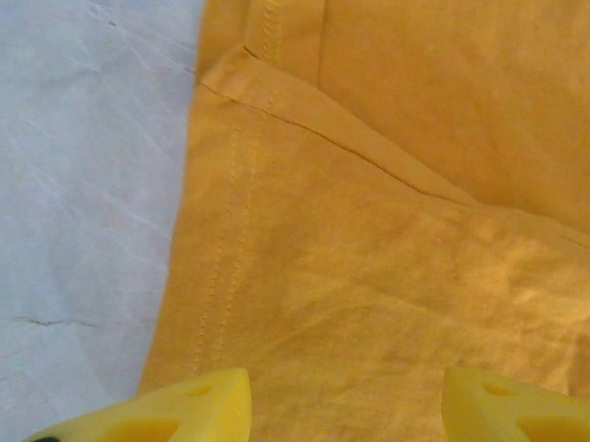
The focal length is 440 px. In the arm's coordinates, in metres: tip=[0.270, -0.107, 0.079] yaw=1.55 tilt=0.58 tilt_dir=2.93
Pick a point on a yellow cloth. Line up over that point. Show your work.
Yellow cloth: pixel (448, 160)
Where the gripper would land: (327, 353)
Gap right in the picture ≈ 0.046 m
Gap up in the picture ≈ 0.065 m
Picture right, in the arm's axes = (cos(yaw), sin(yaw)) = (cos(1.55), sin(1.55)) = (0.021, 1.000)
Picture up, in the arm's axes = (-sin(yaw), cos(yaw)) = (-1.000, 0.021)
Move = gap right * picture right + gap up * picture up = 0.046 * (0.021, 1.000) + 0.065 * (-1.000, 0.021) = (-0.064, 0.047) m
New position = tip + move = (0.270, -0.107) + (-0.064, 0.047) = (0.206, -0.060) m
Length of the move = sqrt((-0.064)^2 + 0.047^2) = 0.079 m
Lined up already (within 0.02 m)? 0.079 >= 0.02, so no
